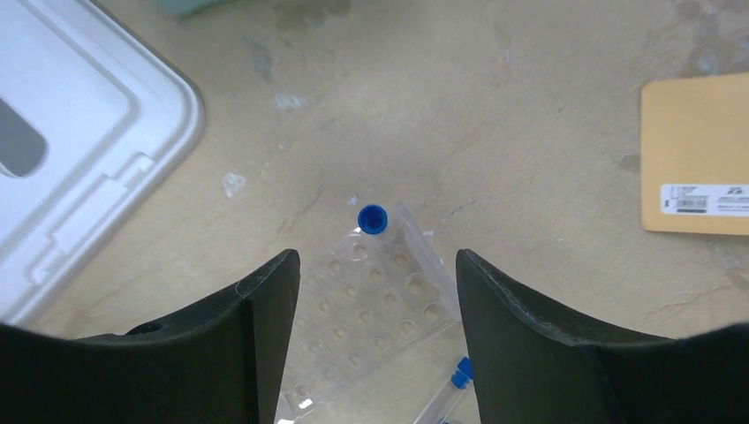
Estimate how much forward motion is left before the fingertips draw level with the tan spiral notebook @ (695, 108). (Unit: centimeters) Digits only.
13.0

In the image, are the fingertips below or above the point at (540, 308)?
above

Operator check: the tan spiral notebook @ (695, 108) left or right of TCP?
right

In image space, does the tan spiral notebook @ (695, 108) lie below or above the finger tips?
above

